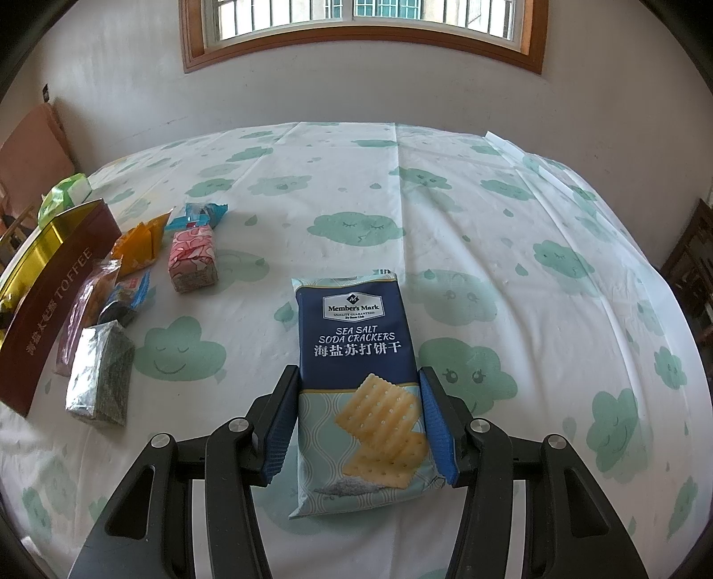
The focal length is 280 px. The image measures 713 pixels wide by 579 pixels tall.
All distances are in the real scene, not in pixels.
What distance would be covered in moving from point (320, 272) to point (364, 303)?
5.0 centimetres

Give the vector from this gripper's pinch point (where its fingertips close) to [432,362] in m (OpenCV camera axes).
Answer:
(0.037, -0.006, 0.004)

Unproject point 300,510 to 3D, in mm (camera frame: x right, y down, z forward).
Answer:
(-21, 78, 79)

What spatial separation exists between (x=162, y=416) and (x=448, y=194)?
28.8cm

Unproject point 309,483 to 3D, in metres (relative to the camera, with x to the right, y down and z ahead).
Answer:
(-0.018, 0.067, 0.084)

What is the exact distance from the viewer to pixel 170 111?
90.2cm

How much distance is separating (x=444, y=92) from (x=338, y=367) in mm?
1123

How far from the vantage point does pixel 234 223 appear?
21.2 cm

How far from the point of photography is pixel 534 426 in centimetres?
10.7

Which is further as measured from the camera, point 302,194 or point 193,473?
point 302,194

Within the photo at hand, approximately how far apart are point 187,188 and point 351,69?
0.926m

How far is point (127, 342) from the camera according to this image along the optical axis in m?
0.124

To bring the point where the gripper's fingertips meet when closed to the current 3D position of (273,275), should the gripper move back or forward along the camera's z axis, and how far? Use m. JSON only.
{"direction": "forward", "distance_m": 0.042}

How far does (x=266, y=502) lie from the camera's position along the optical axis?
88mm

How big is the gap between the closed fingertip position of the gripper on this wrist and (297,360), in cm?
3.2

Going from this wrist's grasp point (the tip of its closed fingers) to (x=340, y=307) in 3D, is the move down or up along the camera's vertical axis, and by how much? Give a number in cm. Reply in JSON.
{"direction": "up", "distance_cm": 3.4}

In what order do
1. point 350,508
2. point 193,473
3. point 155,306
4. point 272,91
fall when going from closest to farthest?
1. point 193,473
2. point 350,508
3. point 155,306
4. point 272,91

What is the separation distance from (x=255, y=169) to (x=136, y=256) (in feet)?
0.588

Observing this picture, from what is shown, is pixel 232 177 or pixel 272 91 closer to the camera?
pixel 232 177

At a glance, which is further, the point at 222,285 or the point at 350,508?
the point at 222,285

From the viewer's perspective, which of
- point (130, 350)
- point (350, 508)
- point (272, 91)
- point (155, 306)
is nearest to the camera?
point (350, 508)

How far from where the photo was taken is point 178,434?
103 mm

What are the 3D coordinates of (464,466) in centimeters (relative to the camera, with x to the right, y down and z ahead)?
(3.0, 4.6, 6.3)

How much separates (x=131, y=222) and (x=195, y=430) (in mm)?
276

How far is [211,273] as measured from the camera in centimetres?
15.8

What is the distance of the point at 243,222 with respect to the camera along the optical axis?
8.35 inches

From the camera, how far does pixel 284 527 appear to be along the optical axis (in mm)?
81
